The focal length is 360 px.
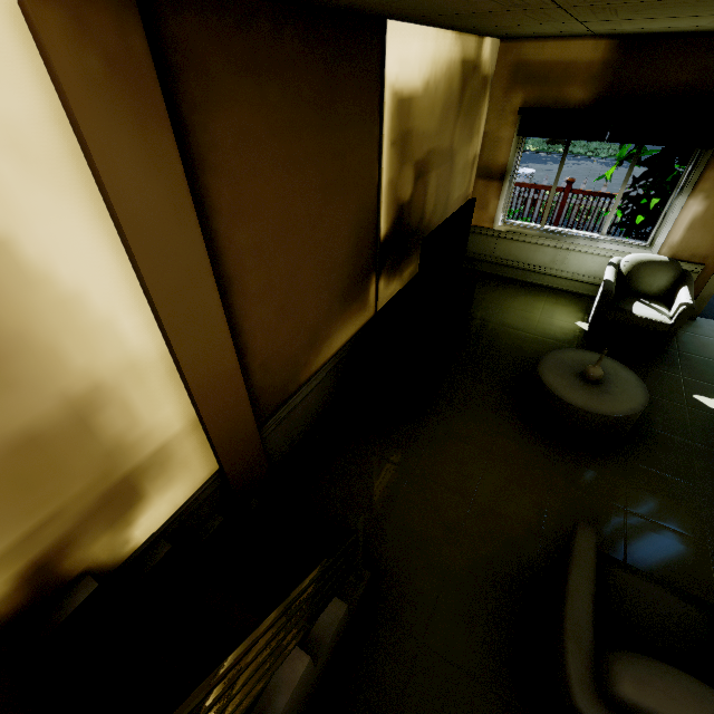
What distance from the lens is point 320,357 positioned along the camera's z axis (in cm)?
282

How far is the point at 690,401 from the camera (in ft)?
11.5

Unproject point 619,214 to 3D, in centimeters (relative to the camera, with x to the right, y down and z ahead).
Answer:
(387, -209, 526)

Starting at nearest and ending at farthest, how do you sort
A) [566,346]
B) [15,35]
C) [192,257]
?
[15,35] < [192,257] < [566,346]

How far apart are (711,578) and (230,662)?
9.92ft

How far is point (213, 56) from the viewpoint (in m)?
1.36

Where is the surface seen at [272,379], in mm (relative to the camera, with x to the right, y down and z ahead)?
(-557, 151, 2359)

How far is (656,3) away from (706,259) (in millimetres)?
3756

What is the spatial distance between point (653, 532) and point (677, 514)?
0.29 metres

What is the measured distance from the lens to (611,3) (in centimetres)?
169

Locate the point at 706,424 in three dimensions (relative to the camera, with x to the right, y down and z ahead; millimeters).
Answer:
(3222, 622, 3289)

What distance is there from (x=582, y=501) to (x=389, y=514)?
58.3 inches

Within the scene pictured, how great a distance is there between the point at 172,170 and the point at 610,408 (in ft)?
11.2

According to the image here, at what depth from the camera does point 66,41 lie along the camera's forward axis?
3.14 feet

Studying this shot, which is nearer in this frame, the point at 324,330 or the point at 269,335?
the point at 269,335

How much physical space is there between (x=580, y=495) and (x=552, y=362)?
48.7 inches

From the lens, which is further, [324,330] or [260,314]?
[324,330]

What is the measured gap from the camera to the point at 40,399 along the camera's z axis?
4.00 feet

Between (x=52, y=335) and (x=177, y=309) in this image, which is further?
(x=177, y=309)

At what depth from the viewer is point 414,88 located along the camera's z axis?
2754 millimetres

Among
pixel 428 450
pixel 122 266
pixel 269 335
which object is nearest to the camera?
pixel 122 266

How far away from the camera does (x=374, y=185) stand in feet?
8.84

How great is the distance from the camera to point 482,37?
11.9 feet
